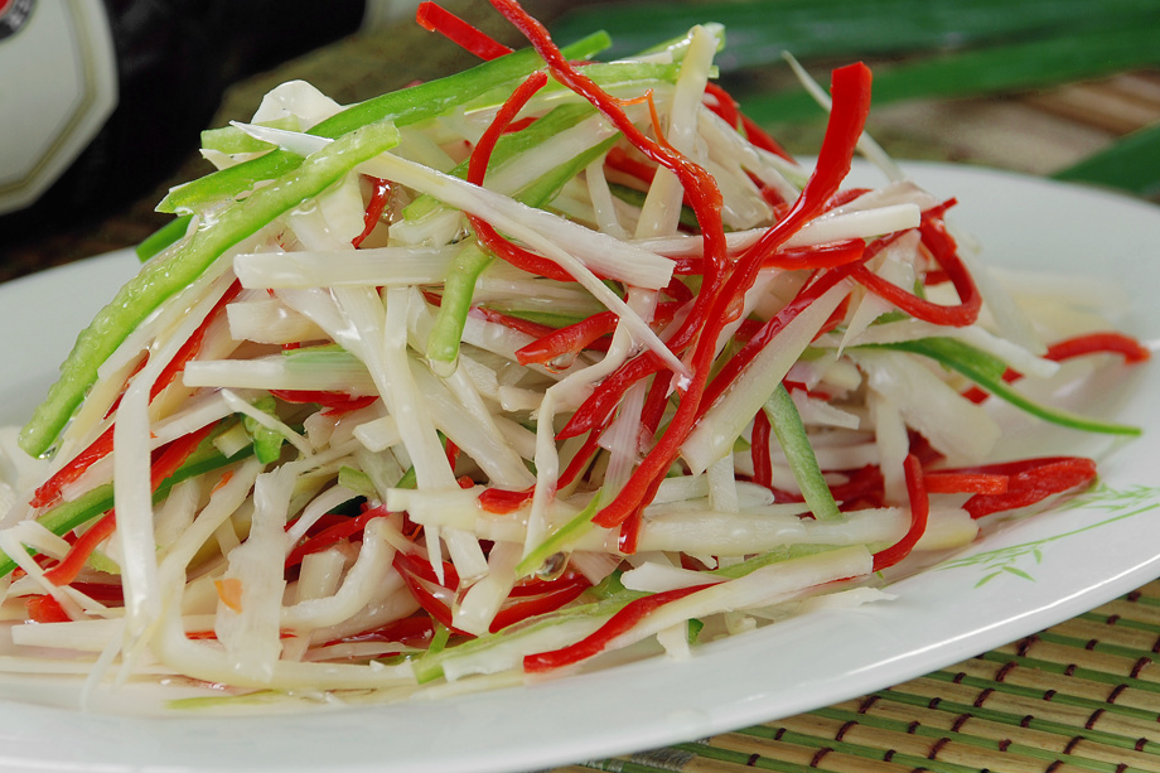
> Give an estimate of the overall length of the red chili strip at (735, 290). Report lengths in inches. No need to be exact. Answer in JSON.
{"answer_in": 3}
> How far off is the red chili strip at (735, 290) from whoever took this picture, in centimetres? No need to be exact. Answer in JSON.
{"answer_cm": 30}
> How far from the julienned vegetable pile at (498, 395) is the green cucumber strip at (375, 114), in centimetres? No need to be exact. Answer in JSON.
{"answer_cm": 5}
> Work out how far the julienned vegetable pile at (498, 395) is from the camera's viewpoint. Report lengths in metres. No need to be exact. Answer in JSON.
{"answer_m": 0.31}
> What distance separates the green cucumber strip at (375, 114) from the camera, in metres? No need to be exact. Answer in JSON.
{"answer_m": 0.31}
